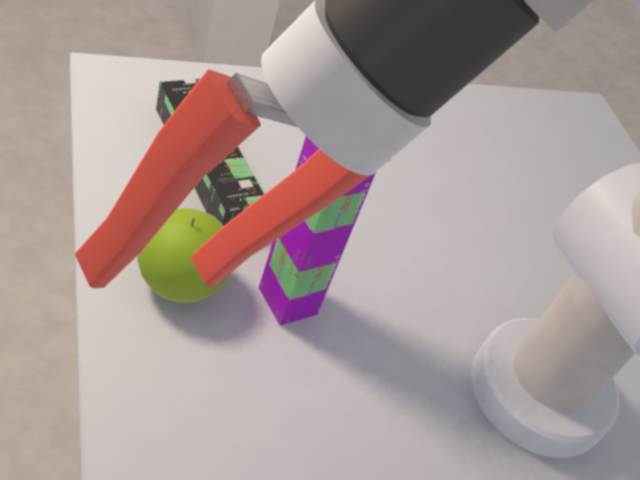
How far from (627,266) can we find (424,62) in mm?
344

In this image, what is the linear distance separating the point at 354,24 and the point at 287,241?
39.8 centimetres

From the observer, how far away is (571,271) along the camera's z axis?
87.7cm

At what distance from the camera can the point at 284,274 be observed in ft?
2.284

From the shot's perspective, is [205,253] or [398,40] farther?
[205,253]

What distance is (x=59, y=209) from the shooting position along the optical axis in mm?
1612

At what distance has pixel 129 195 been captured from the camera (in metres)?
0.322

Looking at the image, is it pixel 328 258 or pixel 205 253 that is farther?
pixel 328 258

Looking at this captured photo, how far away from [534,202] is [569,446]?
34.0 cm

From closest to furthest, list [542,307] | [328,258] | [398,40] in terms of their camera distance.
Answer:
[398,40] < [328,258] < [542,307]

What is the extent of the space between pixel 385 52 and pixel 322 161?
4.07 inches

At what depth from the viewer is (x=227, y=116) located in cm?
28.2

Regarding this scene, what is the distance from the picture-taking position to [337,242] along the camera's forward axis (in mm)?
665

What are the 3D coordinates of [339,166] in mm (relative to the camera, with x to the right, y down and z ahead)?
(9, -35, 379)

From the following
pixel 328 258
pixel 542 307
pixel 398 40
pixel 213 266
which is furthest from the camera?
pixel 542 307

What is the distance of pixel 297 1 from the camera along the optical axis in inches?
93.56

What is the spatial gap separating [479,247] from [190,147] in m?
0.614

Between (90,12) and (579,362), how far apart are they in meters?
1.783

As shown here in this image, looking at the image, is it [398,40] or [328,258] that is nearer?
[398,40]

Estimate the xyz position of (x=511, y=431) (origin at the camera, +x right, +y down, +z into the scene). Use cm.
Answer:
(16.6, 16.6, 69.5)

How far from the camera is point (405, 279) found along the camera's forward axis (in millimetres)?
805

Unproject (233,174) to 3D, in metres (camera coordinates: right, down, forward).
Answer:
(-0.085, -0.064, 0.787)

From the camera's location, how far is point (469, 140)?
3.256ft
